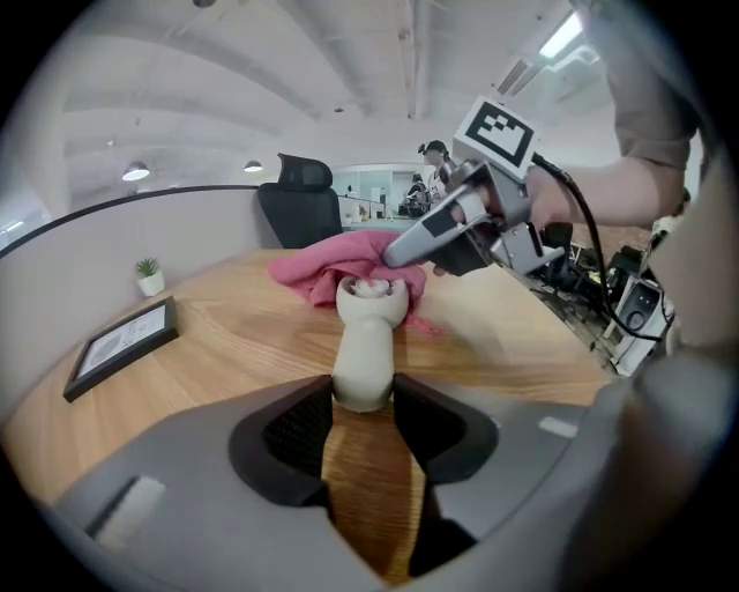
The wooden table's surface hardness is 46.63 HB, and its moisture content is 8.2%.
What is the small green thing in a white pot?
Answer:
It is a small potted plant.
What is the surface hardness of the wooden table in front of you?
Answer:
The table's surface hardness is 46.63 HB.
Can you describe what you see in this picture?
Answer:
A gripper holds a pale, rounded object over a wooden table while a person's hand-held device with a black-and-white marker grips pink cloth, with a framed picture, a small plant and an office behind.
point <318, 413> further from lens than the cloth near <329, 265>
Answer:
No.
Would you say point <222, 391> or point <480, 338> is farther from the camera?
Answer:
point <480, 338>
Work out how far the cloth near <329, 265> is from point <480, 338>. Use inches.
Answer:
7.0
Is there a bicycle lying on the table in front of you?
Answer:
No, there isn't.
